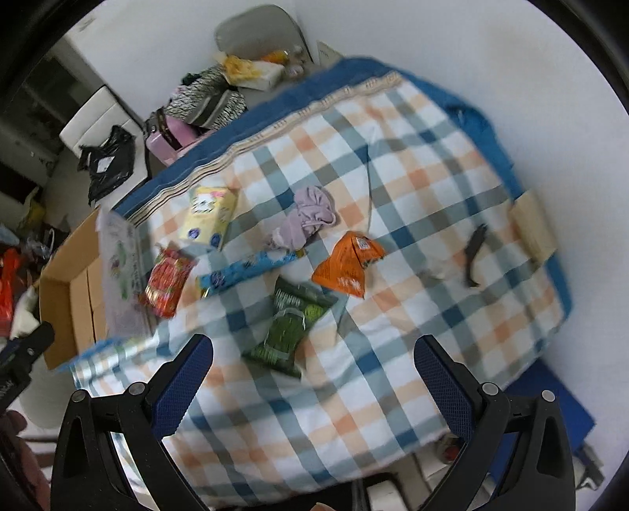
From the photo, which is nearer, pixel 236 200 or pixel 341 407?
pixel 341 407

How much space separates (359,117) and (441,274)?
0.998ft

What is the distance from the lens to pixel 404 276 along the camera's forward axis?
0.34 metres

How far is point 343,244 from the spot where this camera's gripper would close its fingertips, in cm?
19.8

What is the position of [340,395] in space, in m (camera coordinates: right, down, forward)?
(0.039, 0.182, 0.309)

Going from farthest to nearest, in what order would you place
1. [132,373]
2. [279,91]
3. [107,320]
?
[279,91] → [132,373] → [107,320]

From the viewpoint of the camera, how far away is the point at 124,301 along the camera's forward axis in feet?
1.03

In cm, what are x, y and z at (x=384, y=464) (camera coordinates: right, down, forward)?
(11.1, 30.9, 27.3)

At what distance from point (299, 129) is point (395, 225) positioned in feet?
0.80

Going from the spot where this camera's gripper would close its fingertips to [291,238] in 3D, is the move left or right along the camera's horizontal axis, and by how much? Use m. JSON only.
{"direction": "left", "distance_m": 0.030}

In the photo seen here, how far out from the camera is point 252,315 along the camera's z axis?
339mm

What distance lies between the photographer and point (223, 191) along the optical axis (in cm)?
35.9

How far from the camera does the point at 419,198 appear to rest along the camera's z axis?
355mm

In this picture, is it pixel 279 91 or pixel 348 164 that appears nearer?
pixel 348 164

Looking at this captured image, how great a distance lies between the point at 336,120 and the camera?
0.38m

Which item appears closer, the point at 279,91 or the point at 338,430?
the point at 338,430

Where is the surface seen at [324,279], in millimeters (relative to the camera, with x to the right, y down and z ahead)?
(16, 16, 333)

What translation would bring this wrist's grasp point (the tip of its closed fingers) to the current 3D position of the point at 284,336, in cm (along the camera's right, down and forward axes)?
(-3.8, 5.2, 17.1)

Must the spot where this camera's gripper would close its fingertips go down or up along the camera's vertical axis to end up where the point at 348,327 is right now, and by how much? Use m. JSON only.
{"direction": "down", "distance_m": 0.047}

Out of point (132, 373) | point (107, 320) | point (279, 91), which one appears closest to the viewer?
point (107, 320)

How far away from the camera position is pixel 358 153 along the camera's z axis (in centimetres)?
36.0

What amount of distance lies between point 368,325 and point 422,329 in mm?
83

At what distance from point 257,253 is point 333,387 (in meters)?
0.22

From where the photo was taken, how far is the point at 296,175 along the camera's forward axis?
0.38 metres

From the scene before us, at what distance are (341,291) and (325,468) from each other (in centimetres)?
28.3

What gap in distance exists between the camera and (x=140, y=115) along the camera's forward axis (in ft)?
2.92

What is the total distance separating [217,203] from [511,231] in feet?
1.68
